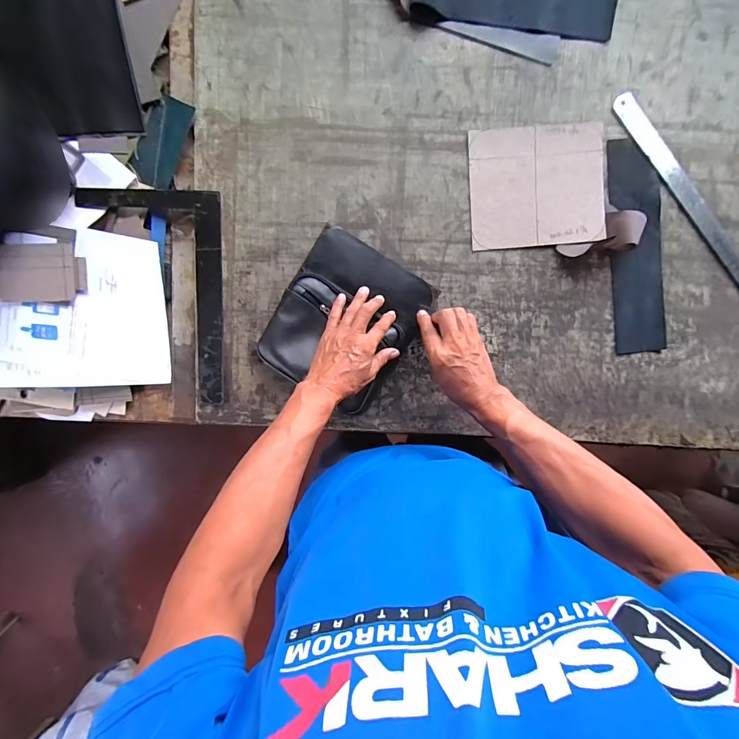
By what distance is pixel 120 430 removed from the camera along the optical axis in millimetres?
1507

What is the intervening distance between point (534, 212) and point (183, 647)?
618mm

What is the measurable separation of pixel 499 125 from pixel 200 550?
2.072ft

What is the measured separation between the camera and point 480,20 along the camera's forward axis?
494mm

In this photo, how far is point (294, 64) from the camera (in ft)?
1.641

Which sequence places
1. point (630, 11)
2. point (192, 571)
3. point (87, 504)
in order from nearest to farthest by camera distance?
point (192, 571) < point (630, 11) < point (87, 504)

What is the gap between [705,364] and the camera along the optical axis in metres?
0.548

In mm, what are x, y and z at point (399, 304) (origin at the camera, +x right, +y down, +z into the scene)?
(44, -95, 527)

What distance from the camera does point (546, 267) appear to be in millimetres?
530

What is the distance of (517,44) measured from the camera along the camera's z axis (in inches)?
19.61

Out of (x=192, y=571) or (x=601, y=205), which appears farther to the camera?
(x=601, y=205)

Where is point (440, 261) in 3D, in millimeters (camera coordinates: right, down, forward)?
(103, -159, 525)

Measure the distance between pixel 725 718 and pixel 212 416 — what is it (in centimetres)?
57.1

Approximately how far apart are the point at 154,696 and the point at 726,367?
2.560 ft

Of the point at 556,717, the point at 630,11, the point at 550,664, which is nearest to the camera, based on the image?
the point at 556,717

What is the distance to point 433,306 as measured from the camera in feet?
1.715

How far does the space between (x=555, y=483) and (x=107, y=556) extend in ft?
6.226

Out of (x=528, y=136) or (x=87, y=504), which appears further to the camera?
(x=87, y=504)

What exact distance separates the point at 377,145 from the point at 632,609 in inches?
22.58

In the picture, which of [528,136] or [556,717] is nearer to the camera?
[556,717]

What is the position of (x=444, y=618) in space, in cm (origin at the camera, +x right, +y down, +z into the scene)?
(4.4, 14.7, 21.1)

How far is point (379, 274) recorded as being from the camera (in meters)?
0.522

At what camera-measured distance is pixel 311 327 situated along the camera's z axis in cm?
51.6
